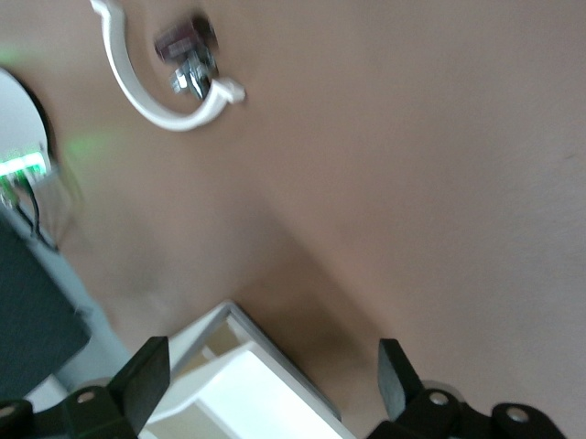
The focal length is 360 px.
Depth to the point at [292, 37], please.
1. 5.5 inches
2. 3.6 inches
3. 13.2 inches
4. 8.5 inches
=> 3
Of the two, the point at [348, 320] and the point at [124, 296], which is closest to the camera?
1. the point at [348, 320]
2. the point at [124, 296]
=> 1
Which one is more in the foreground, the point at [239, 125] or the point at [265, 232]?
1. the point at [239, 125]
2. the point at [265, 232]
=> 1
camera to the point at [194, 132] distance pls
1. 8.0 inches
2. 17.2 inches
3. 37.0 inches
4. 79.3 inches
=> 2
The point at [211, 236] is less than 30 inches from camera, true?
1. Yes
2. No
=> 1
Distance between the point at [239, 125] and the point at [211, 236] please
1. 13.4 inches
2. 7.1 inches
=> 2
